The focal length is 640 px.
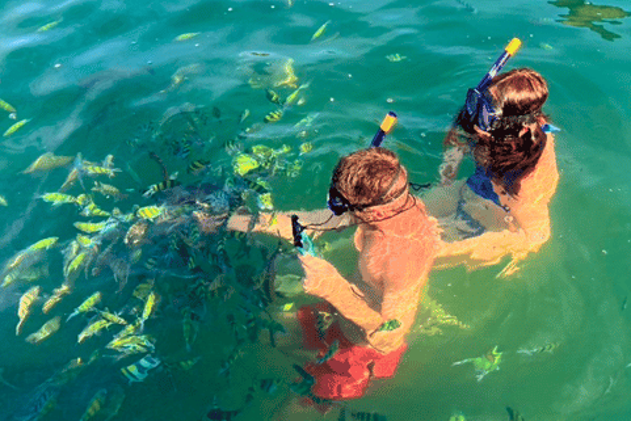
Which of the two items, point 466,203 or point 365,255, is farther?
point 466,203

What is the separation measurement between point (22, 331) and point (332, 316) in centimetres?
239

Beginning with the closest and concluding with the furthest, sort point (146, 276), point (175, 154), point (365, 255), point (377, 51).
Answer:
1. point (365, 255)
2. point (146, 276)
3. point (175, 154)
4. point (377, 51)

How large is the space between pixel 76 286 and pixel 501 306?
133 inches

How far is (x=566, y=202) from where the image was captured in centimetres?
589

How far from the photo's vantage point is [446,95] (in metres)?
6.94

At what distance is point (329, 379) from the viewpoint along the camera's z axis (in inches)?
169

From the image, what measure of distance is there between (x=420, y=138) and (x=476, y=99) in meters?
1.90

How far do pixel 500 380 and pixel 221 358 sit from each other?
205 cm

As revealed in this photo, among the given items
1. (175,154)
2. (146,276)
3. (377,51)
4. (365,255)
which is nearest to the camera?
(365,255)

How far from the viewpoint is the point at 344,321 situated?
440cm

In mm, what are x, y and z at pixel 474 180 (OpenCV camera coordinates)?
(1256, -234, 5204)

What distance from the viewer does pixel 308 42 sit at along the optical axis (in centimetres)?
752

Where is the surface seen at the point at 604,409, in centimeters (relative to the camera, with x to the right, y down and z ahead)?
(201, 139, 452)

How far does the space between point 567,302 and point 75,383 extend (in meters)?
3.82

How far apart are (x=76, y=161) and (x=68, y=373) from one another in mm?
2089

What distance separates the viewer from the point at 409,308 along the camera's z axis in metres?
4.12

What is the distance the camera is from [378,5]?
26.0 ft

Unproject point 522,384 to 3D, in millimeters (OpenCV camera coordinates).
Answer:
(1500, 1268, 4685)

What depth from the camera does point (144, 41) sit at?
7.60 m

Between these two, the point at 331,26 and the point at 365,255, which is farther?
the point at 331,26

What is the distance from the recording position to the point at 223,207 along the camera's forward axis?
206 inches
